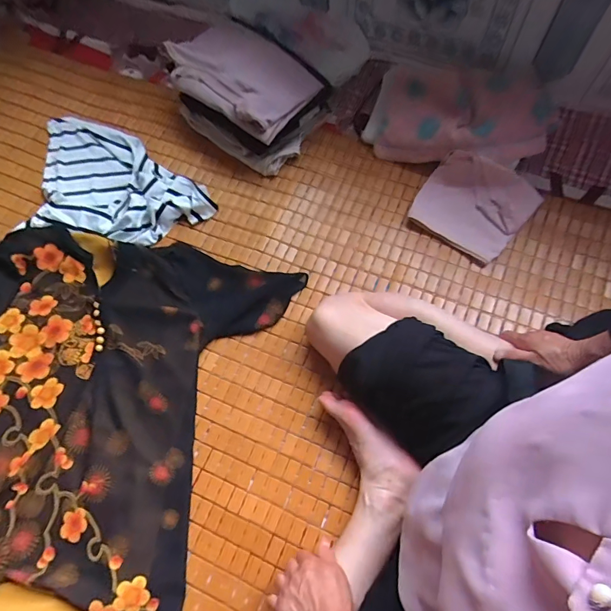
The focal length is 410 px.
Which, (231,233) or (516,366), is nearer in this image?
(516,366)

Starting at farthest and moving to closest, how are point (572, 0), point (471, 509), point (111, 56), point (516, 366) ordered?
point (111, 56) → point (572, 0) → point (516, 366) → point (471, 509)

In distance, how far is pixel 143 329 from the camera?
73.5 cm

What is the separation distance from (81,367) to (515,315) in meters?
0.755

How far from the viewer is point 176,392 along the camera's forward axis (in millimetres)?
677

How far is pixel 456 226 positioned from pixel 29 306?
2.673 feet

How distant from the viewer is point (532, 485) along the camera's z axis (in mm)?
269

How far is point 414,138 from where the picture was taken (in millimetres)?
821

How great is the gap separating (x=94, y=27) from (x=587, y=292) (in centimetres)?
143.7

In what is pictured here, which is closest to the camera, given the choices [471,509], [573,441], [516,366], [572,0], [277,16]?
[573,441]

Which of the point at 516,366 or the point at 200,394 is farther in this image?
the point at 200,394

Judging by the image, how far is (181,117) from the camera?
0.935 metres

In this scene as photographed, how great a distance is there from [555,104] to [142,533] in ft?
3.470

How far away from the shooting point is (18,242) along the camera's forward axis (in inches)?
30.86

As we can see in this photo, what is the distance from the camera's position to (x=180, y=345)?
0.719 metres

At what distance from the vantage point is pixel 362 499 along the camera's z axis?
583 mm

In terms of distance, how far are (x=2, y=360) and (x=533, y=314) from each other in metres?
0.923

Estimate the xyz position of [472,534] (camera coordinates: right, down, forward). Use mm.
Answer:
(121, 166, 298)

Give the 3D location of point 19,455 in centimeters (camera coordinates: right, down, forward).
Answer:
(-46.2, 24.2, 66.3)

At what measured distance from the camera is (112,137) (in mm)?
925

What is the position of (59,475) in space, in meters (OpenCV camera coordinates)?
(-0.389, 0.269, 0.649)

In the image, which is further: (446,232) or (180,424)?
(446,232)

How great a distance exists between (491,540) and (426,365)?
0.284 m
